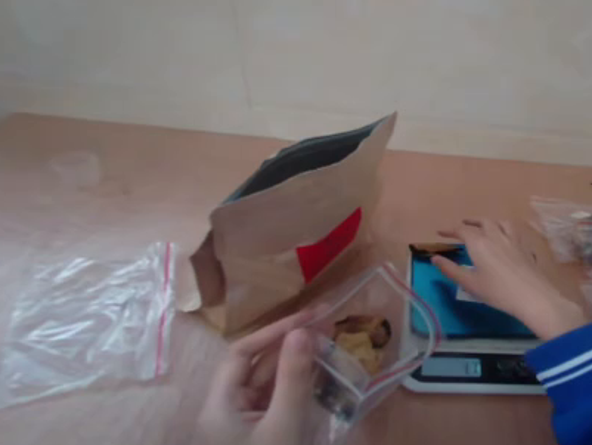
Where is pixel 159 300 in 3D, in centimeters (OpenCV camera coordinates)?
(-10.3, 8.3, 48.0)

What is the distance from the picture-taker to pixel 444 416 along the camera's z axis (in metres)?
0.374

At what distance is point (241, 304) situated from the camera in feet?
1.367

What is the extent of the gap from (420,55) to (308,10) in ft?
0.448

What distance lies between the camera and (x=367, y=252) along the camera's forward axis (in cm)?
50.8

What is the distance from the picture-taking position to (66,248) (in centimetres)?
54.4

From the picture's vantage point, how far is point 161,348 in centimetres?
44.7

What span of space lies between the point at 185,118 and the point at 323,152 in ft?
1.365

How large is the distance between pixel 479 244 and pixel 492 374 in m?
0.138

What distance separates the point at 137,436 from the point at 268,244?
0.190 m

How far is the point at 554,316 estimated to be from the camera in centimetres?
30.7

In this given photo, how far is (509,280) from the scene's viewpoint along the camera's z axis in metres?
0.335

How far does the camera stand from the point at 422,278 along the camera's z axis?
17.46 inches

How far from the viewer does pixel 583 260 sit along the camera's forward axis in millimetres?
440

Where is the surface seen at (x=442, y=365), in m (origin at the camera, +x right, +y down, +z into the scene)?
(0.115, 0.153, 0.388)

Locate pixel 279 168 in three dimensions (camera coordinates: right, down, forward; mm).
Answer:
(-9, -41, 293)
